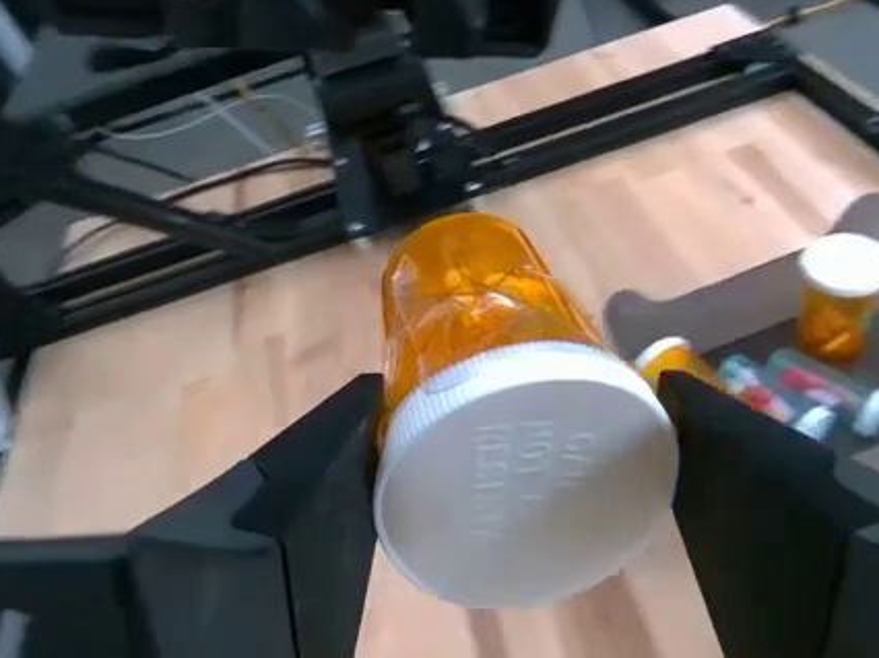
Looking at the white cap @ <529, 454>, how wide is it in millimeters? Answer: roughly 41 mm
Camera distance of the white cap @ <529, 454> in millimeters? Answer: 87 mm, roughly.
